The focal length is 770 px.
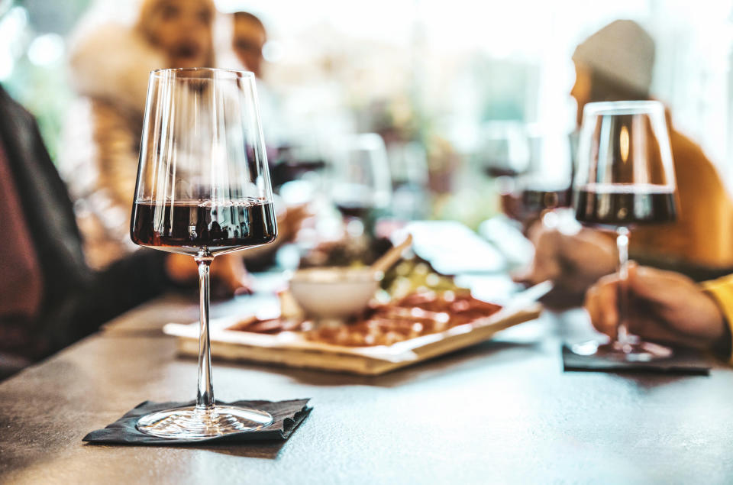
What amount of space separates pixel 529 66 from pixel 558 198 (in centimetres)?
490

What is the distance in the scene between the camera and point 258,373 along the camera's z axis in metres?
1.02

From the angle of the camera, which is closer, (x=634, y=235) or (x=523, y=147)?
(x=523, y=147)

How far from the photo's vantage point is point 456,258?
2057mm

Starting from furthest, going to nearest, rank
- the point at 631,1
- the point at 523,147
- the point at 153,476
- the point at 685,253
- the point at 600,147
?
the point at 631,1
the point at 685,253
the point at 523,147
the point at 600,147
the point at 153,476

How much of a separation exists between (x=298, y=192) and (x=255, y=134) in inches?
138

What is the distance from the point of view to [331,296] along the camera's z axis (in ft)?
3.90

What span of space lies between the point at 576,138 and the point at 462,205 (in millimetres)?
4880

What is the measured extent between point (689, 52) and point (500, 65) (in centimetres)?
193

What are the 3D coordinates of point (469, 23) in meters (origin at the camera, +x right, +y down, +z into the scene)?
(0.86, -1.82, 6.41)

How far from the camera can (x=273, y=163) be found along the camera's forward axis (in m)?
2.57

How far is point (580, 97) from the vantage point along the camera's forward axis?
96.4 inches

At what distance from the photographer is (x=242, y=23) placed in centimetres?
362

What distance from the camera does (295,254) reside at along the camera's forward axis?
2158 mm

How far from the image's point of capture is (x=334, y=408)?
84 cm

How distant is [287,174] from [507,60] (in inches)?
172

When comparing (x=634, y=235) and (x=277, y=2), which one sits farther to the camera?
(x=277, y=2)

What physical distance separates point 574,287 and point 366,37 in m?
5.30

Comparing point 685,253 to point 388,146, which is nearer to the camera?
point 685,253

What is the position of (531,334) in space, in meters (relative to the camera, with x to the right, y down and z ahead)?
(0.27, 0.15, 1.25)

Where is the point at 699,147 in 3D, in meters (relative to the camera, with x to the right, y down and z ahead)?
(1.20, -0.34, 2.79)

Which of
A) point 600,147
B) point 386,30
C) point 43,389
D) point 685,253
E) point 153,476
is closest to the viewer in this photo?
point 153,476

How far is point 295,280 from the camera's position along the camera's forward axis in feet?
3.91
